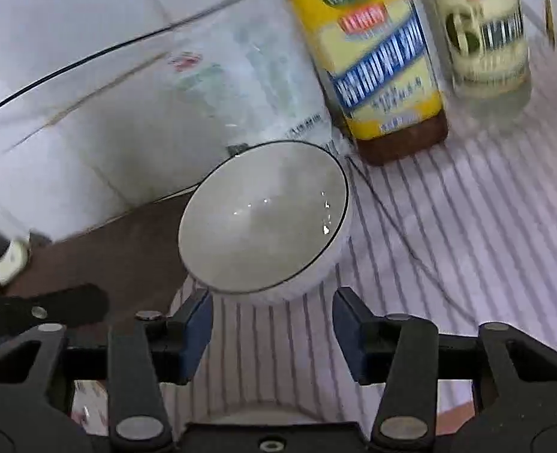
Give the depth of pixel (212, 254) relative to the camera. Give it in millimetres. A rough figure will do. Just the number.
295

Give the depth of pixel (117, 215) relative to the camera. Give it in millimetres. A rough figure will do. Just the number.
454

Do you think pixel (556, 75) or pixel (309, 366) is closer to the camera?
pixel (309, 366)

how far pixel (556, 75) from pixel (180, 9)
Give it in millimetres. A rough figure will do. Just the number.
306

Tell me the distance from the viewpoint to pixel (265, 359). Give it in millimetres. A rough figure will do. Just the number.
274

I need the actual distance from pixel (309, 366) to pixel (212, 254), not the on-screen one. Give it in millimetres. A rough figure will do. Just the number.
98

